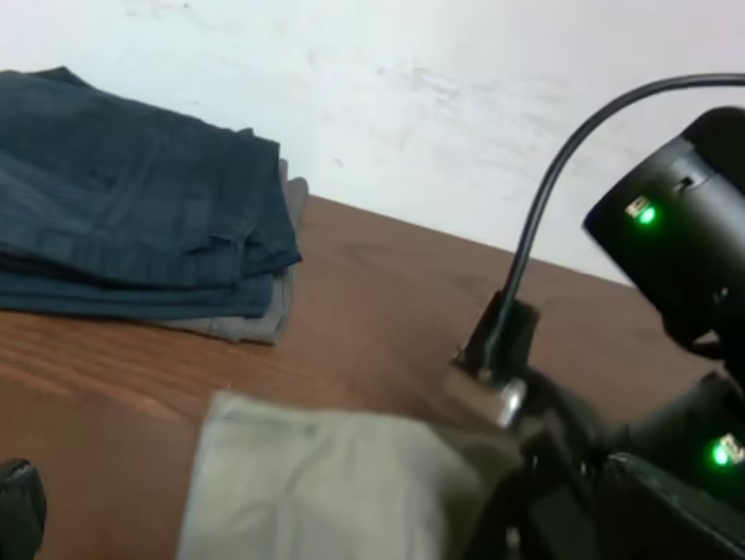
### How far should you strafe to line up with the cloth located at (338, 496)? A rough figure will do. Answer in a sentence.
My estimate is 9 mm right.

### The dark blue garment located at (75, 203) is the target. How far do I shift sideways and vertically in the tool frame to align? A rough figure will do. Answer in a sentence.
Move 161 mm left and 49 mm down.

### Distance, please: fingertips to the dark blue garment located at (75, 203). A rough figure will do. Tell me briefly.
339 mm from the fingertips.

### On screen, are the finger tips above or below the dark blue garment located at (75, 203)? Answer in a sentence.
In the photo, the finger tips are below the dark blue garment located at (75, 203).

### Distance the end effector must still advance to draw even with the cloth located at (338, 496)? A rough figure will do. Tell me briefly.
Approximately 145 mm.

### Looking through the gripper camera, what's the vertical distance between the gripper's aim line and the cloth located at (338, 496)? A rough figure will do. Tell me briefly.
About 154 mm down.

